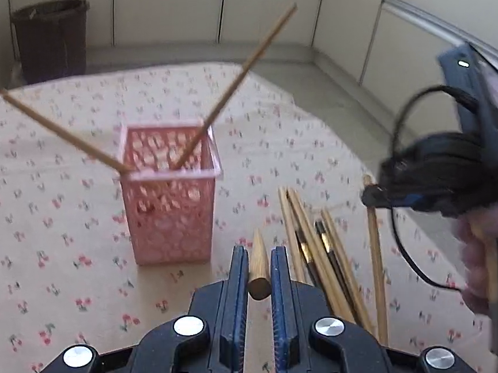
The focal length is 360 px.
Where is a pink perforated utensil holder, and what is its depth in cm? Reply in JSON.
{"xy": [167, 206], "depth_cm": 25.9}
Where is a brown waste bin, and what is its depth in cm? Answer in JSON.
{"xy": [48, 30], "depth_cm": 82.0}
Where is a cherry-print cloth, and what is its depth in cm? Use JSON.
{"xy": [7, 263], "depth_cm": 26.2}
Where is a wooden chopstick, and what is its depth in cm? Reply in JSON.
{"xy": [225, 97], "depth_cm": 27.9}
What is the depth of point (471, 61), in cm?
18.8
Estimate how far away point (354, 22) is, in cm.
115.6
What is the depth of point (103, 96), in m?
0.512
